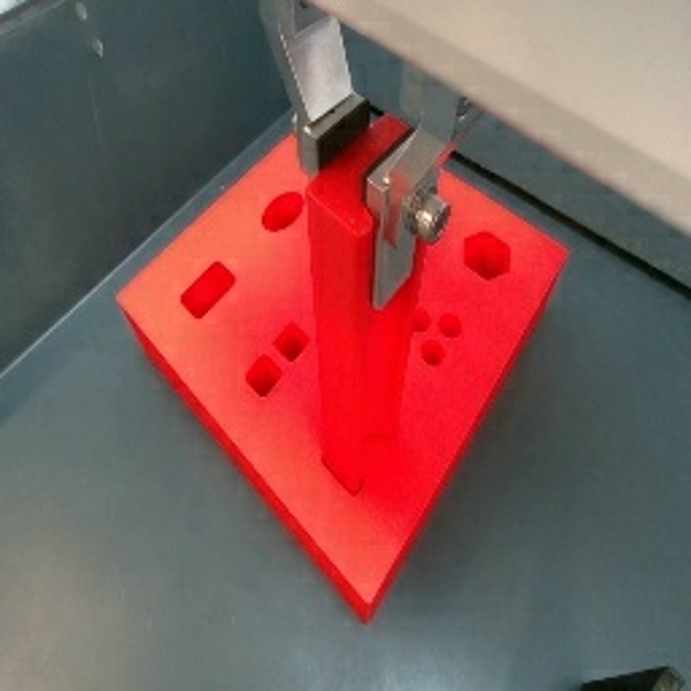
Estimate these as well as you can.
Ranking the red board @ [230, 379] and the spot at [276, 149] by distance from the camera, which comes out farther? Farther: the spot at [276, 149]
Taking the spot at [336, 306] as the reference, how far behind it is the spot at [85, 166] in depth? Just about 18.9 centimeters.
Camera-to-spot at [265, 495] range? Maybe 25.5 centimeters.
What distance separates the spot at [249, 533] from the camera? Its depth is about 26.8 centimeters.
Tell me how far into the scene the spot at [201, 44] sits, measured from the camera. Close to 37.8 centimeters.
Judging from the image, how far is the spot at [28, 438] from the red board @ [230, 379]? The distance is about 16.8 centimeters.
